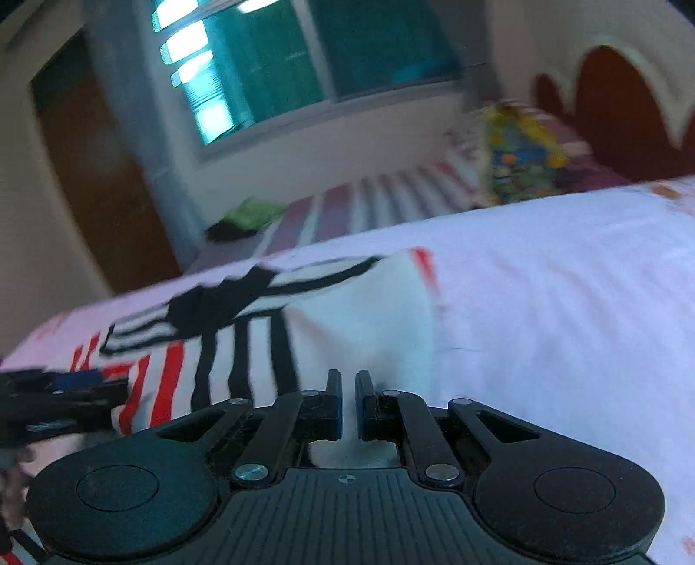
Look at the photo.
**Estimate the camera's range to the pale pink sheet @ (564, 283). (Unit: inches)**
About 9.4 in

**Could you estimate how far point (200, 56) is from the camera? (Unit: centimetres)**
About 128.1 cm

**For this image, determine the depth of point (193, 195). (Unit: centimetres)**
About 166.3 cm

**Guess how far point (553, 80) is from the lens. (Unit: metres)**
About 1.037 m

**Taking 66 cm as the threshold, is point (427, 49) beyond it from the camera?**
Yes

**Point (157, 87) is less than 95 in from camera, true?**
Yes

